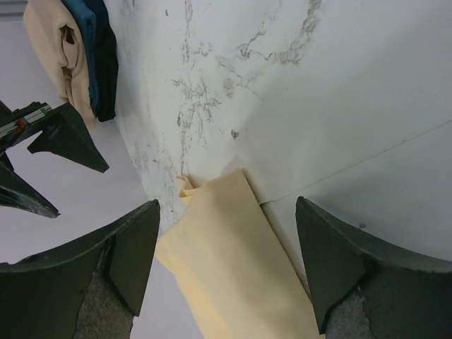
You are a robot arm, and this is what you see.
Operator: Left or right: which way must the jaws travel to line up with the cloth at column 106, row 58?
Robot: left
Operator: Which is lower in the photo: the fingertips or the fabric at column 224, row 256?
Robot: the fabric at column 224, row 256
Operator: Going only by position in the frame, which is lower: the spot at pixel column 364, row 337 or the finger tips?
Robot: the spot at pixel column 364, row 337
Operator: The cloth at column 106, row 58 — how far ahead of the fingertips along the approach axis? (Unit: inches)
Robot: about 11.8 inches
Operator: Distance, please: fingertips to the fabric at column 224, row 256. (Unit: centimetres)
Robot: about 6.1 centimetres
